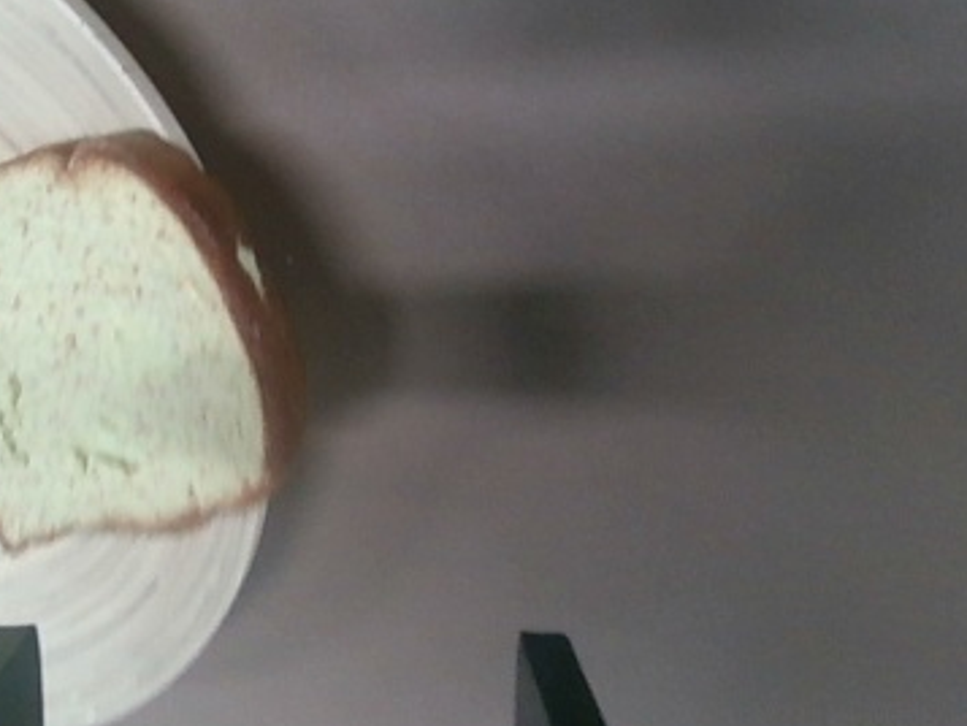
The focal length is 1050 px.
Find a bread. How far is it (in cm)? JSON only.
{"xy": [82, 315], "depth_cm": 28.2}
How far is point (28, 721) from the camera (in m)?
0.15
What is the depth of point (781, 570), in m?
0.31
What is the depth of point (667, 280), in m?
0.29
